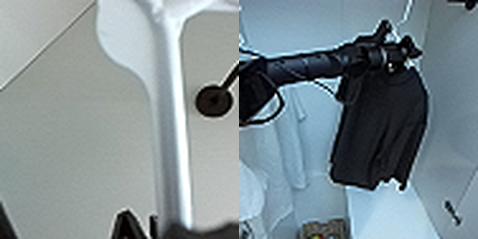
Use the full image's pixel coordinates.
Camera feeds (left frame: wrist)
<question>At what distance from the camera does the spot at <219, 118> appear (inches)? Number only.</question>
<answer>11.4</answer>
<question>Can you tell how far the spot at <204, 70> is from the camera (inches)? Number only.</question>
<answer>12.0</answer>
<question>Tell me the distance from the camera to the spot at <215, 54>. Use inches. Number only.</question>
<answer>12.2</answer>
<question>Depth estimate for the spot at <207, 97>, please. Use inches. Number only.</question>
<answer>11.5</answer>
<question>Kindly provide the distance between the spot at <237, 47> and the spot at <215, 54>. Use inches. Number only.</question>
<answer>1.3</answer>
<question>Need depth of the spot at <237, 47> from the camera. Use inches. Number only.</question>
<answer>12.4</answer>
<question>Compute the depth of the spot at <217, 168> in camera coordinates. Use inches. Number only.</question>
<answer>11.0</answer>
